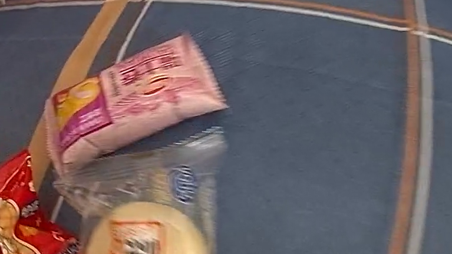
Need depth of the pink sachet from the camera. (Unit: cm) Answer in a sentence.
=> The estimated depth of the pink sachet from the camera is 18.4 centimeters.
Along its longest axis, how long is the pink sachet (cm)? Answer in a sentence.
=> In the real world, the longest dimension of the pink sachet is about 10.3 centimeters.
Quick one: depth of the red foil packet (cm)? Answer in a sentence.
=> From the look of it, the red foil packet is 16.4 centimeters from the camera.
